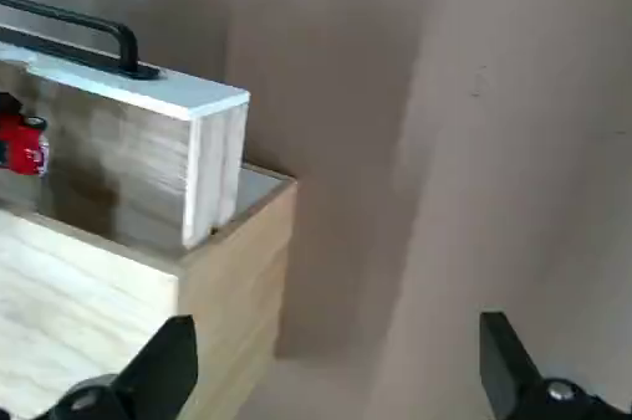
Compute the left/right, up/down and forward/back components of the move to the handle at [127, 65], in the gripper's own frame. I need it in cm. 17.7 cm left; 9.2 cm up; 22.2 cm forward
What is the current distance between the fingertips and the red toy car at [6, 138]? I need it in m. approx. 0.404 m
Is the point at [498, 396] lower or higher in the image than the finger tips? lower
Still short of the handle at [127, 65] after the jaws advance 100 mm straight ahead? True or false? true
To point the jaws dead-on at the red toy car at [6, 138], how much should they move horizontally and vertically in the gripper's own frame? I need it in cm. 30.6 cm left; 3.2 cm up
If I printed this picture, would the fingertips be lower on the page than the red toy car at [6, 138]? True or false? true
